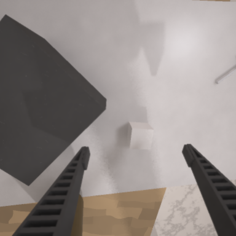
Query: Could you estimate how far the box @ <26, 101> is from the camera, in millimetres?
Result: Depth: 116 millimetres.
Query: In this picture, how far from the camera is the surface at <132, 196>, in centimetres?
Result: It's about 22.9 centimetres away.
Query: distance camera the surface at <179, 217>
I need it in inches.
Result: Depth: 45.5 inches.
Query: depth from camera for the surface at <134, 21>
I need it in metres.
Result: The depth is 0.160 metres.
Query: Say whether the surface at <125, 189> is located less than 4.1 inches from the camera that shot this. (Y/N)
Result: N
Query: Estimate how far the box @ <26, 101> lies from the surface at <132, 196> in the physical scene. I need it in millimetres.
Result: Roughly 206 millimetres in a straight line.
